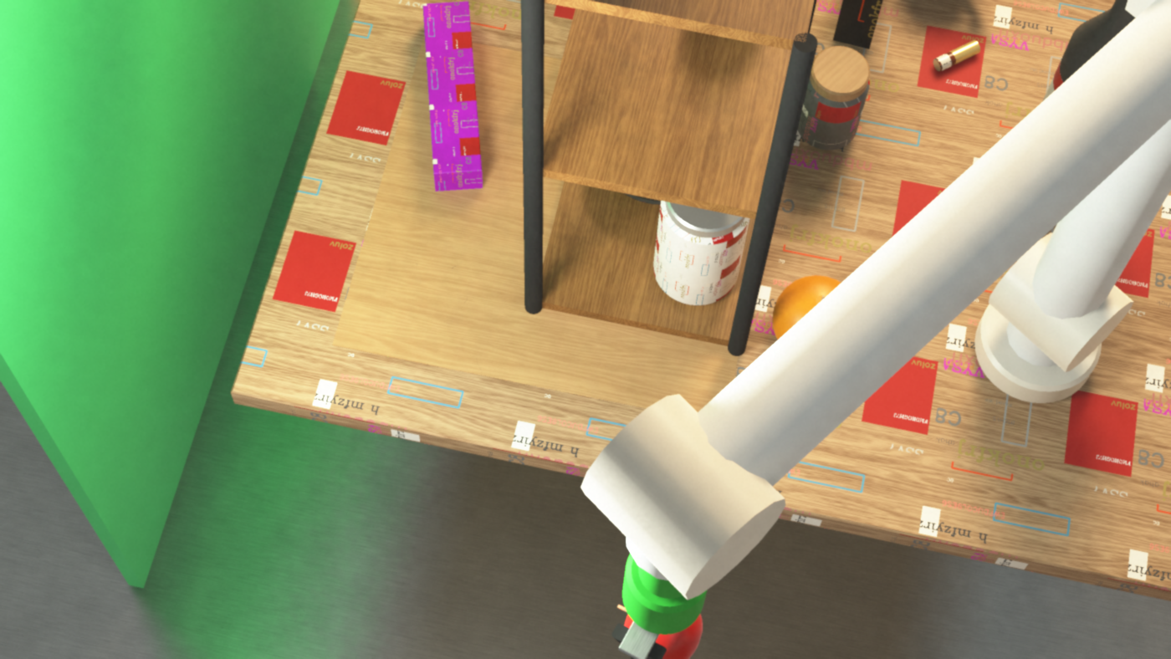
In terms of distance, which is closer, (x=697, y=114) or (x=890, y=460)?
(x=697, y=114)

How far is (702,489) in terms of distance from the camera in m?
1.141

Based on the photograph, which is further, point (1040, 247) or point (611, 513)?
point (1040, 247)

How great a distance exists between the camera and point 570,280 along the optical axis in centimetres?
182.5

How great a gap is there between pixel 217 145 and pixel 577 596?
0.742m

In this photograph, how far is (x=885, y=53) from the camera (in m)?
1.965

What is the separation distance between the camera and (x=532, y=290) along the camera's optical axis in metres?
1.777

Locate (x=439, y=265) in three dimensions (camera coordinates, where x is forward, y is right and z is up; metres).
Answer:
(1.843, -0.143, 0.063)

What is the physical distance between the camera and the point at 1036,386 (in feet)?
5.790

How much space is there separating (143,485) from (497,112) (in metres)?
0.755

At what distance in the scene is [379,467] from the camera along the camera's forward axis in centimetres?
252.4

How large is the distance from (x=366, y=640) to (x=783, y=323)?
0.904 metres

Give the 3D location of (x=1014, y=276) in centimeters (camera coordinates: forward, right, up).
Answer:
(170.0, 38.8, 4.8)

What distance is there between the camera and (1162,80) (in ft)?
4.082

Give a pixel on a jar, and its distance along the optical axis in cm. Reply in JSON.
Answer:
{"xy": [835, 98], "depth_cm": 182.3}

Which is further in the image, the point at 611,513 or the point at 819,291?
the point at 819,291

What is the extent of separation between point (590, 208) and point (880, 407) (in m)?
0.345

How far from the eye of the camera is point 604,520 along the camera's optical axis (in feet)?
8.197
